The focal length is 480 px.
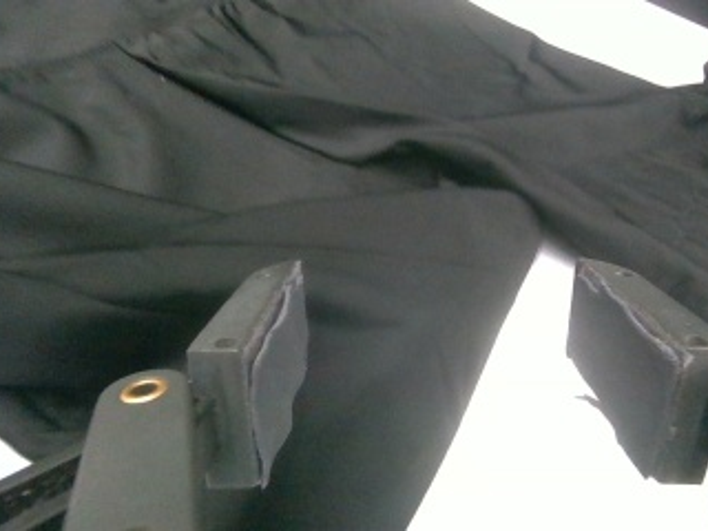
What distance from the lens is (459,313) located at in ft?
0.53

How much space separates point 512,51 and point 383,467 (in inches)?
10.25

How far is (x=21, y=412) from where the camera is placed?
112 mm

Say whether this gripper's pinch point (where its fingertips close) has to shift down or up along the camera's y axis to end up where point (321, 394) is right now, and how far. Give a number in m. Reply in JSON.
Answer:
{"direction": "down", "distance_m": 0.028}

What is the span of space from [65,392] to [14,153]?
103mm

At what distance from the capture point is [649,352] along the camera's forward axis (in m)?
0.07

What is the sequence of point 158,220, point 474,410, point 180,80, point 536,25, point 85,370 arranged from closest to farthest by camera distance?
point 85,370 < point 474,410 < point 158,220 < point 180,80 < point 536,25

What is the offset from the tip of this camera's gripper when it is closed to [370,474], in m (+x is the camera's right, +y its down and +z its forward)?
(-0.014, 0.049, 0.018)

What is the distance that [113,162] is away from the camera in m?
0.18

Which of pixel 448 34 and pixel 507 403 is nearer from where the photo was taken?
pixel 507 403

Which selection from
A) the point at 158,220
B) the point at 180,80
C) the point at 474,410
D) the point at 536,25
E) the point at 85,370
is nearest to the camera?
the point at 85,370

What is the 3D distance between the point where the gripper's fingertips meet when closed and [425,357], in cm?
3.8

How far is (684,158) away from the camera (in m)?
0.25

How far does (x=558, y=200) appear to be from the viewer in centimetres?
20.5

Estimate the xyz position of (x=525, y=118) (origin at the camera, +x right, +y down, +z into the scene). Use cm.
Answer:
(9.1, -7.8, 24.7)

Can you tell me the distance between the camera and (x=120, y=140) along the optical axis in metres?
0.19

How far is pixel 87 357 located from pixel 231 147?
10.4 centimetres

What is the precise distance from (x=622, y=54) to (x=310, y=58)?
0.22m

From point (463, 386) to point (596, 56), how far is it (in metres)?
0.27

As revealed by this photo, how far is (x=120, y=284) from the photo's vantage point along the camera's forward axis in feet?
0.43

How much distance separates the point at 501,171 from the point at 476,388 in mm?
104

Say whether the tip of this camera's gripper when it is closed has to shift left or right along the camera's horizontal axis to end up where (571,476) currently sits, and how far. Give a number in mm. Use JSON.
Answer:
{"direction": "right", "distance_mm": 46}

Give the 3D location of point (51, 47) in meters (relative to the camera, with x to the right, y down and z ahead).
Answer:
(-0.129, -0.094, 0.216)

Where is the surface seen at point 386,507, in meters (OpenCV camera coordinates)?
(0.009, 0.064, 0.126)

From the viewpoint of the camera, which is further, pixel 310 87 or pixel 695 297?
pixel 310 87

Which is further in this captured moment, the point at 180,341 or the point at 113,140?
the point at 113,140

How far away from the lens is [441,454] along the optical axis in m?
0.14
